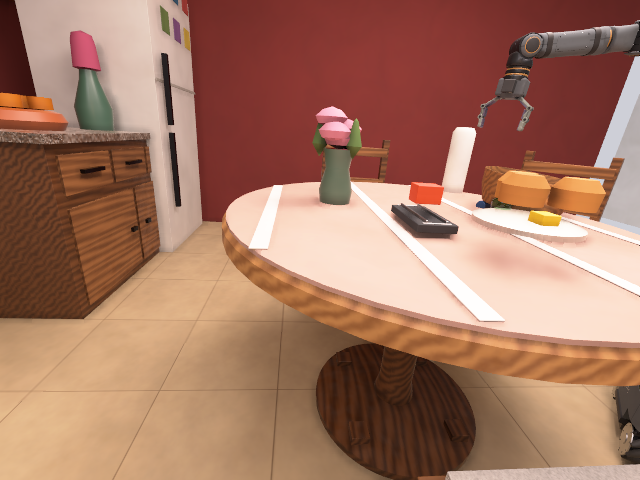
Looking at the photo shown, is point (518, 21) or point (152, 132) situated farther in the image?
point (518, 21)

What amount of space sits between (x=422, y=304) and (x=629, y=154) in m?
6.299

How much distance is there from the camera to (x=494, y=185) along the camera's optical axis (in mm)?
989

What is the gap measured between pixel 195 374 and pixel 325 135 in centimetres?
107.1

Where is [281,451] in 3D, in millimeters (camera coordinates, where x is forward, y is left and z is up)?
(955, 124, -681)

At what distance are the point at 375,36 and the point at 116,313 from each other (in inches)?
117.18

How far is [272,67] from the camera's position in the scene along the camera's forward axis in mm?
2732

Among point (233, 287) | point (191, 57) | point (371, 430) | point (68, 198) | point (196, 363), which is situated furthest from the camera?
point (191, 57)

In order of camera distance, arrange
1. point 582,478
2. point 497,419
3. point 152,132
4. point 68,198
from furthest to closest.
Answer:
point 152,132
point 68,198
point 497,419
point 582,478

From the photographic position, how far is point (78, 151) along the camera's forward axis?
142.2cm

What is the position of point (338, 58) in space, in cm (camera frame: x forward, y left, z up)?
(274.8, -17.1, 168.1)

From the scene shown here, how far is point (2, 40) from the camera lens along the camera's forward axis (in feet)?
6.603

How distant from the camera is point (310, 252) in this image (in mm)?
559

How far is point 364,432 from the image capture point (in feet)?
3.191

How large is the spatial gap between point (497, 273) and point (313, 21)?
2.928 meters

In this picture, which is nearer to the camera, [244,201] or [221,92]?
[244,201]

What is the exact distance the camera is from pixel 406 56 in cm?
278.6

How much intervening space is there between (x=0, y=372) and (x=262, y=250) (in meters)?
1.395

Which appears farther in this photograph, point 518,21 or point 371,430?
point 518,21

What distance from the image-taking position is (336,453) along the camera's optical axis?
3.155 feet

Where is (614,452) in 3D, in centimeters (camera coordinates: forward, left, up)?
(103.2, -102.4, -73.9)

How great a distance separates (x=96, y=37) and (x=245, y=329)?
2017mm

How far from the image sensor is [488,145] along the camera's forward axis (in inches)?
123.26
